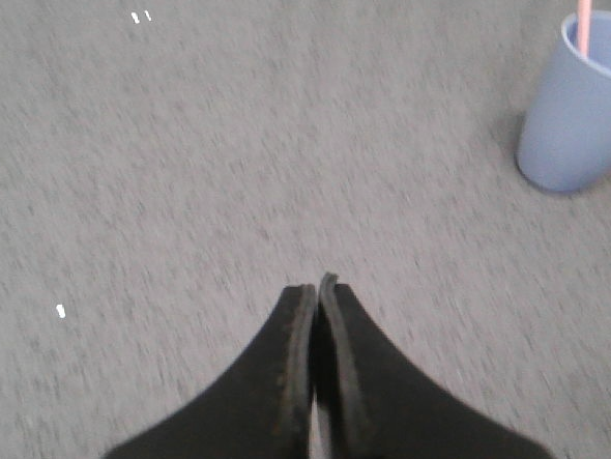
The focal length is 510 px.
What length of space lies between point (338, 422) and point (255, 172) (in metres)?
0.290

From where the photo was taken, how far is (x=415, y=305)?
0.995ft

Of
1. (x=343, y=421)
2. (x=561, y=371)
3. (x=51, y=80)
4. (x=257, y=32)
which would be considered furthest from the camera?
(x=257, y=32)

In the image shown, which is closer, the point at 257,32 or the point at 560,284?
the point at 560,284

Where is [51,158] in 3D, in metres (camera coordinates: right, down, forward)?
(-0.173, -0.049, 0.350)

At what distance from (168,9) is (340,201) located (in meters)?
0.276

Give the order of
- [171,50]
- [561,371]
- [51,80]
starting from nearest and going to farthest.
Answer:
[561,371] → [51,80] → [171,50]

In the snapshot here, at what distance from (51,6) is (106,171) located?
223mm

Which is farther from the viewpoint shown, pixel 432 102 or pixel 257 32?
pixel 257 32

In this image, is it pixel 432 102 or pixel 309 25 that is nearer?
pixel 432 102

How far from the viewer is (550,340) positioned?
297mm

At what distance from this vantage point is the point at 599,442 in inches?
10.38

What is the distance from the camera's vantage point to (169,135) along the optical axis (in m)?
0.373

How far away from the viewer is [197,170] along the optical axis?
354 millimetres

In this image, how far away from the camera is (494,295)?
31.2 centimetres

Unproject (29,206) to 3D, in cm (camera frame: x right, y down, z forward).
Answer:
(-17.2, -1.5, 32.3)

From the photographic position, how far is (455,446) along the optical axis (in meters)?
0.061

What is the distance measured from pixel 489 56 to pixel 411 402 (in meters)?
0.481

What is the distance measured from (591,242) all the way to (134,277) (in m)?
0.298

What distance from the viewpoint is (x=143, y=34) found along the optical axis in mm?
449

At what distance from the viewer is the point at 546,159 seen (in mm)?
352

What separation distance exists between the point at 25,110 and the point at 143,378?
0.234 meters

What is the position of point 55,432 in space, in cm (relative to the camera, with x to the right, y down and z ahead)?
(-11.6, 9.4, 24.5)
